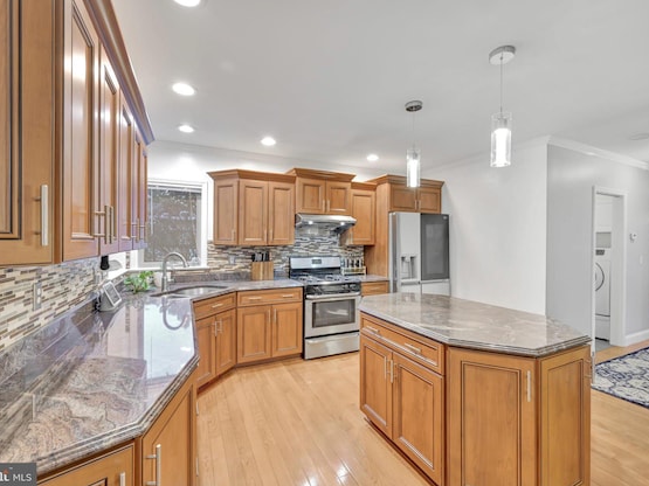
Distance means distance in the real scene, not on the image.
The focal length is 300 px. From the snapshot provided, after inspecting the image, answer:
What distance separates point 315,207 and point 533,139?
2.61 meters

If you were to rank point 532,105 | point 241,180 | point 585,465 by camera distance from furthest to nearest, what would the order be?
point 241,180 > point 532,105 > point 585,465

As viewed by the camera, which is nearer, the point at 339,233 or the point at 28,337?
the point at 28,337

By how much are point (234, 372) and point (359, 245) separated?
241 cm

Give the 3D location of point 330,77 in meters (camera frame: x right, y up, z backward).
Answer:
(0.04, 1.17, -2.13)

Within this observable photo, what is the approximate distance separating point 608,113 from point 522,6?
1965mm

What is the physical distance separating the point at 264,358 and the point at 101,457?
8.75 feet

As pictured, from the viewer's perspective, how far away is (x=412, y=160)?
2236 millimetres

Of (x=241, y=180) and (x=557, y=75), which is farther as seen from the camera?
(x=241, y=180)

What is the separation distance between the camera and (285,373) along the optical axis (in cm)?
321

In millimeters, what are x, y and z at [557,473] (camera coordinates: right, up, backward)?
(1106, -1095, -1429)

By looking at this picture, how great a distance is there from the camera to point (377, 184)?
14.3 feet

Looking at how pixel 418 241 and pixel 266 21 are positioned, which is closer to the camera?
pixel 266 21

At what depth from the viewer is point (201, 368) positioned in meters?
2.72

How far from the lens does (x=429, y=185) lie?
453cm

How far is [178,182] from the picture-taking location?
11.9 ft

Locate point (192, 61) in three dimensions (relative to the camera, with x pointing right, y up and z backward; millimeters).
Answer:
(-846, 1170, -1955)

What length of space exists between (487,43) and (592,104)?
4.87ft

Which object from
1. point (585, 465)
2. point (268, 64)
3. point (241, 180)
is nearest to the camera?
point (585, 465)

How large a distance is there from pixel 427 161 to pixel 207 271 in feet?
11.1

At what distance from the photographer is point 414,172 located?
2.26m

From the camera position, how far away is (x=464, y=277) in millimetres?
4222

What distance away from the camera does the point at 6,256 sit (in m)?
0.74
